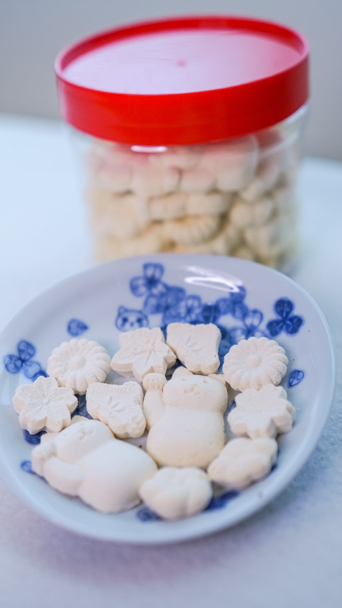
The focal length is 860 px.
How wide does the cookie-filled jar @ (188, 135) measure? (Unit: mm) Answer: roughly 114 millimeters
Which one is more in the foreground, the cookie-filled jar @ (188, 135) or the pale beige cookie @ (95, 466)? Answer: It's the pale beige cookie.
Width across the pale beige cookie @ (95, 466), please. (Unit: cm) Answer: 2.8 centimeters
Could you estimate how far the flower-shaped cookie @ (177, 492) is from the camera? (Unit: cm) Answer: 29.3 centimeters.
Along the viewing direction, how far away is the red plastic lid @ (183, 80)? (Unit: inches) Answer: Its depth is about 14.9 inches.
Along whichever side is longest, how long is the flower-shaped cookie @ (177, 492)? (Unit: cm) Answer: About 2.5 centimeters, I think.
